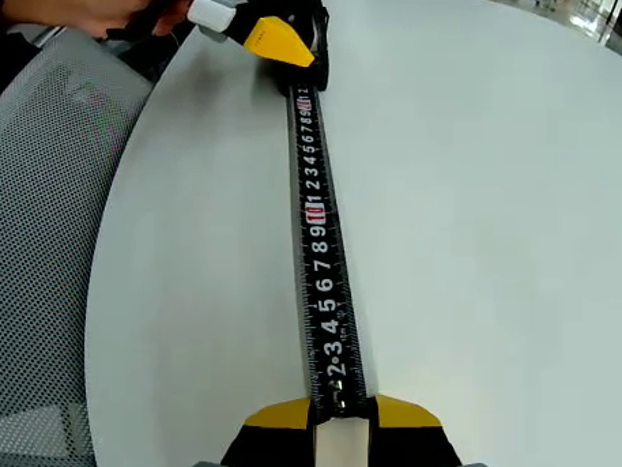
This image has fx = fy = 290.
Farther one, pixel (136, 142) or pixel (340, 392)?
Pixel (136, 142).
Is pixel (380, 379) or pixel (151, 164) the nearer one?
Pixel (380, 379).
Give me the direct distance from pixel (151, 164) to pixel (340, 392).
8.4 inches.
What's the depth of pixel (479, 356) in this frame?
4.6 inches.
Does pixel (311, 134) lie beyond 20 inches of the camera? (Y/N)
N.
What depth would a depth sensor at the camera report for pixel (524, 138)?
6.7 inches.
